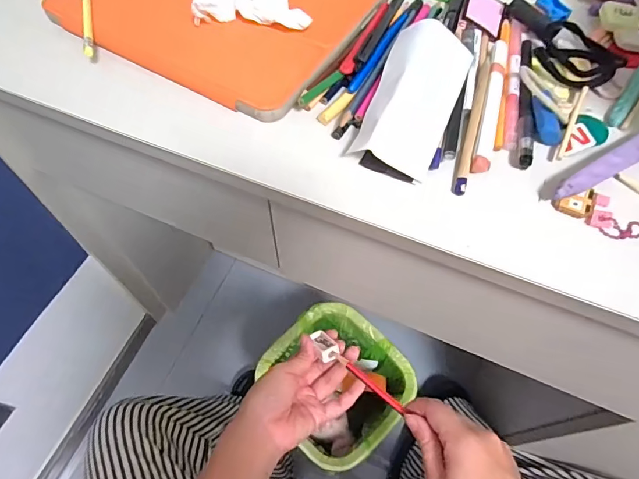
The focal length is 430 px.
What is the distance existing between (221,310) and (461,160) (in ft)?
2.795

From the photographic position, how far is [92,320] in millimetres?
816

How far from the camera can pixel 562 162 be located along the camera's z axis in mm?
322

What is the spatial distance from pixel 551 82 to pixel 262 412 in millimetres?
367

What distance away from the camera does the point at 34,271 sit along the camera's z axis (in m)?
0.636

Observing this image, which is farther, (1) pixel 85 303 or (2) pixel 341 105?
(1) pixel 85 303

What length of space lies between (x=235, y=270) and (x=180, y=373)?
27.6 cm

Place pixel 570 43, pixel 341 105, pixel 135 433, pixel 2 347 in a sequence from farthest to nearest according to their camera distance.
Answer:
pixel 2 347 > pixel 135 433 > pixel 570 43 > pixel 341 105

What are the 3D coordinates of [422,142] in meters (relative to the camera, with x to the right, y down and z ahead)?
(0.071, -0.068, 0.309)

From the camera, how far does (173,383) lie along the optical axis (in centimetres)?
100.0

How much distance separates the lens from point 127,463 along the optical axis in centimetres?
47.6

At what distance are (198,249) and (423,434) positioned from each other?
794mm

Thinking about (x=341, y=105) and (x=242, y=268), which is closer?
(x=341, y=105)

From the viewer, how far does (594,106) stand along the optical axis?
354mm

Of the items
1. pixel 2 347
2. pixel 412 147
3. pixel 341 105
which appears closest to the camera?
pixel 412 147

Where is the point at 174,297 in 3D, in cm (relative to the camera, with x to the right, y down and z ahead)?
(-36.1, 14.3, 104.1)

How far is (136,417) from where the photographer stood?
0.516 metres

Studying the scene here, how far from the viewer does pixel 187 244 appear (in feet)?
3.374

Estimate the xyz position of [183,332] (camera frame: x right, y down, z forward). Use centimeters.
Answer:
(-33.8, 22.8, 103.6)

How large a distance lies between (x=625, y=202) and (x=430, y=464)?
9.42 inches

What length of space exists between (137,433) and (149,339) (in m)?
0.550

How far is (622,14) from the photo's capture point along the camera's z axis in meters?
0.382

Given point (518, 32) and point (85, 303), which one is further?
point (85, 303)
